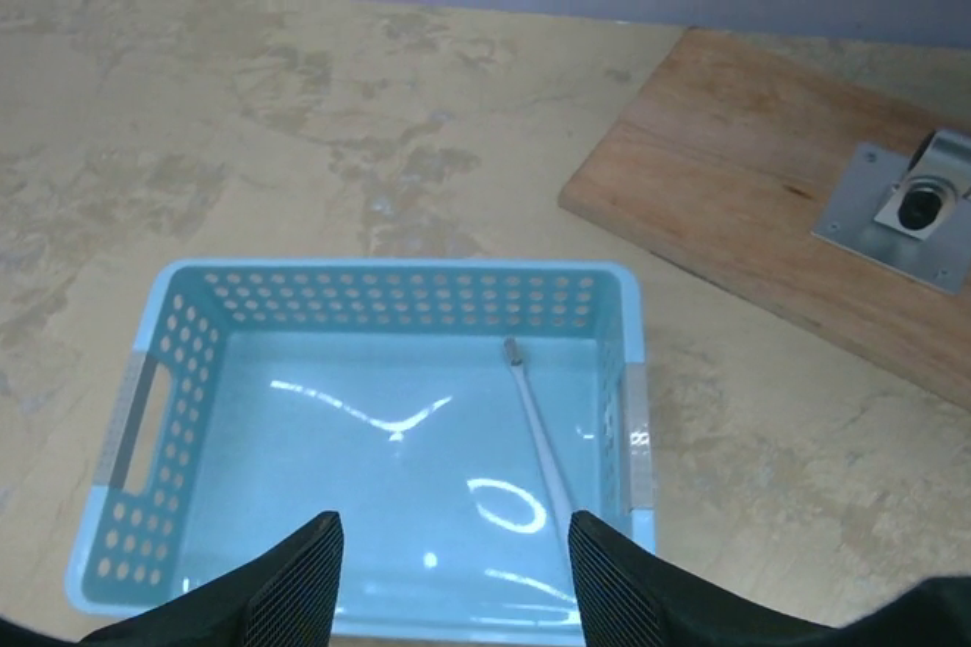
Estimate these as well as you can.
Measure the sideways offset of the slim grey toothbrush located at x=557, y=496 from the jaws. Use a full sentence. The left/right gap between the gripper fingers and the slim grey toothbrush located at x=557, y=496 measures 61 millimetres to the right.
how much further does the gripper need to advance to be level with the slim grey toothbrush located at x=557, y=496
Use a full sentence. The approach depth from the fingertips to the slim grey toothbrush located at x=557, y=496 is about 153 millimetres.
what sideways move puts the gripper in line with the blue basket located at x=340, y=405? Use a full sentence. The side-to-side move that centers the gripper on the blue basket located at x=340, y=405 is 82 millimetres to the left.
How far must the jaws travel forward to reach the level of the blue basket located at x=340, y=405? Use a full sentence. Counting only the direction the gripper points, the blue basket located at x=340, y=405 is ahead of the jaw tips by 223 millimetres.
